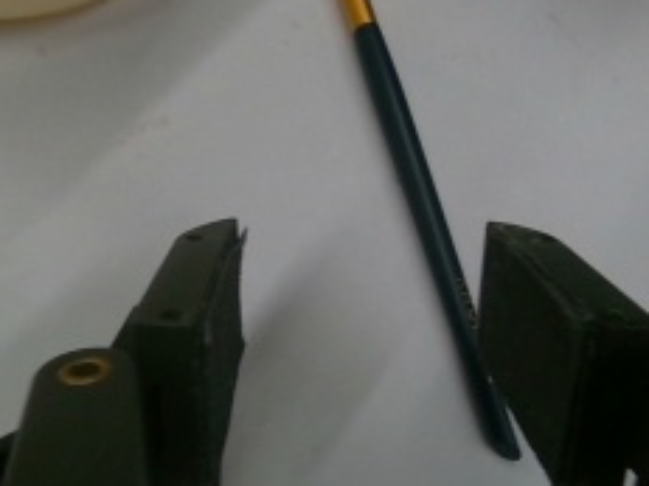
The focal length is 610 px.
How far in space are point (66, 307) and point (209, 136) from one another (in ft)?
0.174

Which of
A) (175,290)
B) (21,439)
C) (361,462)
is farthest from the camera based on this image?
(361,462)

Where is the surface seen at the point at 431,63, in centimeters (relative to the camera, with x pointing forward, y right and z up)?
(17.0, 2.9, 4.9)

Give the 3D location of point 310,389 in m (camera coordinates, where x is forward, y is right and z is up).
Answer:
(0.125, -0.003, -0.030)

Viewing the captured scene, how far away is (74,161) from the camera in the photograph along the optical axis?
0.139 meters

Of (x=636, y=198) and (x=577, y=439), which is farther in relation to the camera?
(x=636, y=198)

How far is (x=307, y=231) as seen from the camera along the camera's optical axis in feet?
0.462

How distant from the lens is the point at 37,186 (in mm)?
135

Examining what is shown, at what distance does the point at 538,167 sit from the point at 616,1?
71 millimetres

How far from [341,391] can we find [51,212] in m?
0.075

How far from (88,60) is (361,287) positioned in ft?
0.290

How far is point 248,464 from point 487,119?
107 millimetres

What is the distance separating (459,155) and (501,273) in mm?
68

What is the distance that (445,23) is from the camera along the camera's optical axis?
0.177 meters

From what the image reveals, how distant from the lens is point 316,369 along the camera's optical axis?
0.127m

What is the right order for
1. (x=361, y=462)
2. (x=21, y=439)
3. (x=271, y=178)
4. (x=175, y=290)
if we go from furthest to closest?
(x=271, y=178) → (x=361, y=462) → (x=175, y=290) → (x=21, y=439)

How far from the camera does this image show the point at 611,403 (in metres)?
0.075

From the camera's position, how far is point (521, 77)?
0.567ft

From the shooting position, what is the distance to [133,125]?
14.6cm

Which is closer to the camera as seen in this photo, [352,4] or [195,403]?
[195,403]

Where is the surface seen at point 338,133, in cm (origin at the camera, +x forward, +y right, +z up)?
(15.5, 0.3, 2.7)

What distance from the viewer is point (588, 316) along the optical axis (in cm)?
7.4
